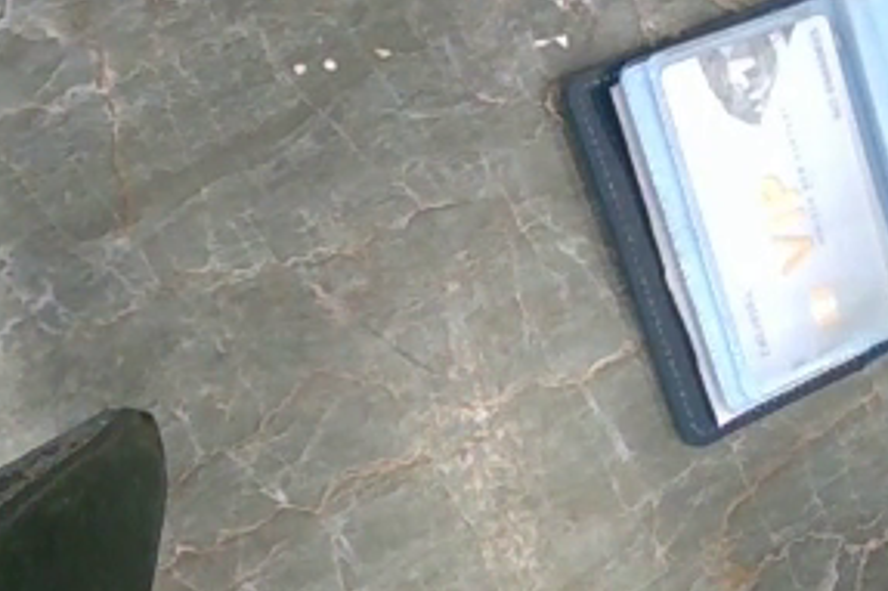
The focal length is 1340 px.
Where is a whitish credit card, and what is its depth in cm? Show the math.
Location: (762, 122)
Edge pixels: (738, 41), (833, 364)
Size in pixels = sqrt((833 - 738)^2 + (364 - 41)^2) = 337 px
Real size ≈ 9.1 cm
Distance from the camera = focal length * real size / size in pixels = 1340 * 9.1 / 337 = 36.2 cm
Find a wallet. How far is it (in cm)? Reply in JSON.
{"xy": [843, 168], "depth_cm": 36.3}
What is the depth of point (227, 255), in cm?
31.5
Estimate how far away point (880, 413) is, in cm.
38.1
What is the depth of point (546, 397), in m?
0.345
